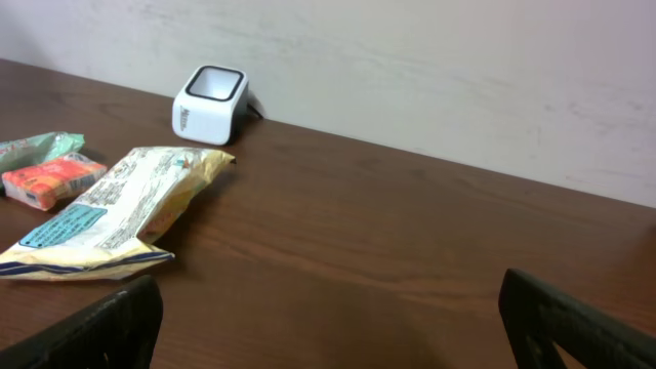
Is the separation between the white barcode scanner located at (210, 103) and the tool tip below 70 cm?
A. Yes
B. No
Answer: A
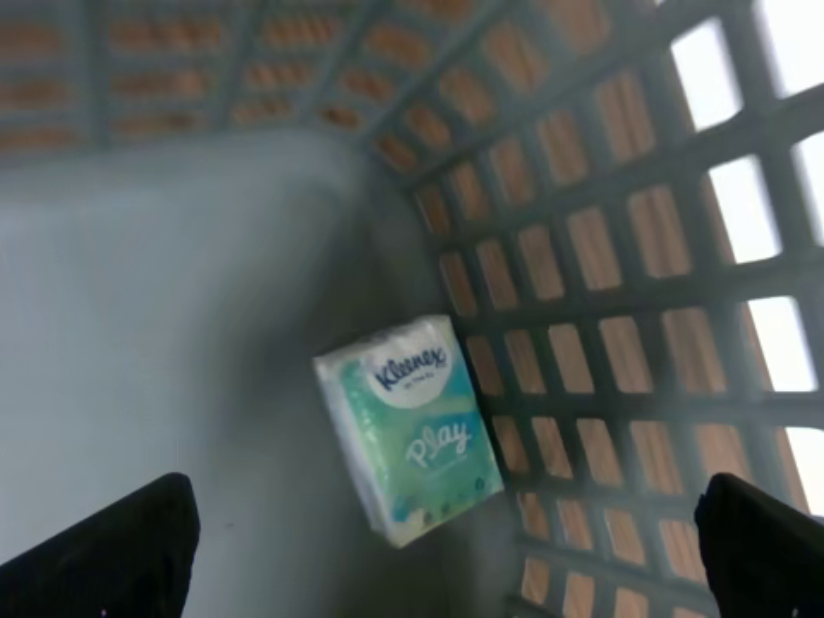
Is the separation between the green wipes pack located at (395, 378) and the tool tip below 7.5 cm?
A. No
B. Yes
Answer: A
